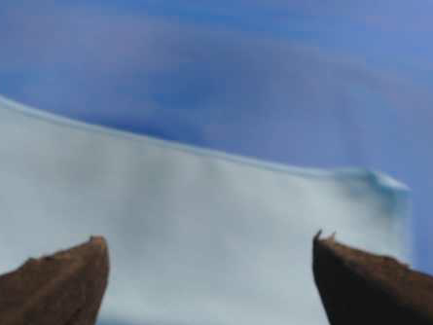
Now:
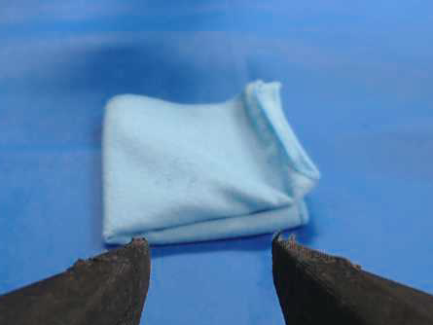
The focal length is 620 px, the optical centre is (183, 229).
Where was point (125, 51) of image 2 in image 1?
[194, 67]
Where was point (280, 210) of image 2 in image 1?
out of view
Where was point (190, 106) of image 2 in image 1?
[266, 171]
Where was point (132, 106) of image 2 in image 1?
[195, 160]
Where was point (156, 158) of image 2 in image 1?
[215, 247]
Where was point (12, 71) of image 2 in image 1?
[51, 73]
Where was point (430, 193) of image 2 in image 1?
out of view
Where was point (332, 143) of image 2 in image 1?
out of view
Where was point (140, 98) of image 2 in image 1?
[206, 149]
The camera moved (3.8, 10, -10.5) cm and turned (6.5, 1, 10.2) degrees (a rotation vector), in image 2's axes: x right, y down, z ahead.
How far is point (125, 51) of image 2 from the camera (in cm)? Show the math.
In image 1: (194, 67)
Lens distortion: small
With the camera's turn undone = (194, 67) rotated by (-6.5, -1, -10.2) degrees = (161, 141)
Shift in y = 141 − 51 = 90 px
Pixels from centre = 141 − 229 = -88 px
Depth = (focal length × move down − pixels from centre × move ahead) / shift = (620 × 10 − (-88) × (-10.5)) / 90 = (6200 − 924) / 90 = 5276 / 90 = 58.6 cm
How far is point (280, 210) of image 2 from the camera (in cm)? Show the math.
In image 1: out of view, so can't triangulate
Estimated depth ≈ 41.4 cm
